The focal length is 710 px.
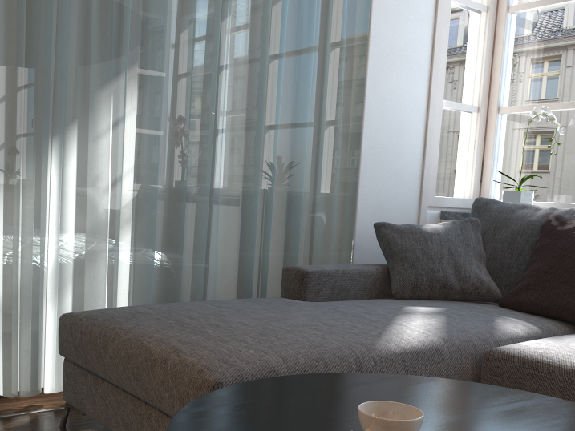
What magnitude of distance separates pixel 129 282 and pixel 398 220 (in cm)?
152

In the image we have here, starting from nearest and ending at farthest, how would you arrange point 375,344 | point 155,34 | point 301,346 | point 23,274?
point 301,346
point 375,344
point 23,274
point 155,34

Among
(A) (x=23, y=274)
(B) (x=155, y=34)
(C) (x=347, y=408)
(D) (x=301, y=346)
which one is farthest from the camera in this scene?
(B) (x=155, y=34)

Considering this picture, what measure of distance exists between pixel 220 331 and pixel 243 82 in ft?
4.34

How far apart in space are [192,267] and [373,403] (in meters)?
1.94

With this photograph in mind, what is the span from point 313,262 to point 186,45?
1.13 m

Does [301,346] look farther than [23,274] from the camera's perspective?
No

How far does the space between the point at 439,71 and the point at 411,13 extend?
1.11 feet

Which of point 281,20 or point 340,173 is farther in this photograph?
point 340,173

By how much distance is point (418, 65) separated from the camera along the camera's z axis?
367 cm

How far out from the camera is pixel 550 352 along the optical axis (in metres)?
2.11

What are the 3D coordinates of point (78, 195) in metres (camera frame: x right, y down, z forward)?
(-0.76, -0.07, 2.57)

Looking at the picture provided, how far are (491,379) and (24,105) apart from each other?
1.78 metres

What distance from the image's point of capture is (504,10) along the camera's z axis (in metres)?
4.00

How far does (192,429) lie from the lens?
1042mm

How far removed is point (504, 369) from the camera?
2.14 meters

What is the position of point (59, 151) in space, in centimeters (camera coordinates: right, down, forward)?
(-81, -23, 251)

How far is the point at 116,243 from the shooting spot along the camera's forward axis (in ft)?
8.77

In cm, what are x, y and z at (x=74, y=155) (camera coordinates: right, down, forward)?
(-77, -22, 255)

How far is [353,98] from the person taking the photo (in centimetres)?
341

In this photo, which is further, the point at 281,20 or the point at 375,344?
the point at 281,20

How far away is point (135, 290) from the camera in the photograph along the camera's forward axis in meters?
2.73

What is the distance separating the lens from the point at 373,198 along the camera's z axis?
3.53m
